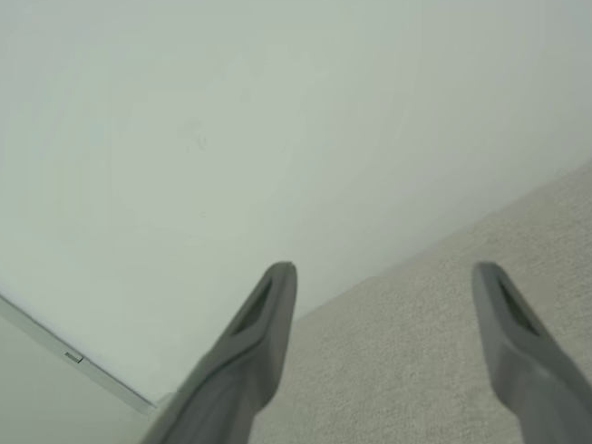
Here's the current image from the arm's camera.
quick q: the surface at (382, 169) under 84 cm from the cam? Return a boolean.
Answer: True
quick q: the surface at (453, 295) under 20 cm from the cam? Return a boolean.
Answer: False
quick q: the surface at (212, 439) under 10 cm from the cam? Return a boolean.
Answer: True
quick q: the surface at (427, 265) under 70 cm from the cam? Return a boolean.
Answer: True
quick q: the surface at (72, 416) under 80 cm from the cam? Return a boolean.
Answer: False
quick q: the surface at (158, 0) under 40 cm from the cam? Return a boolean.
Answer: False
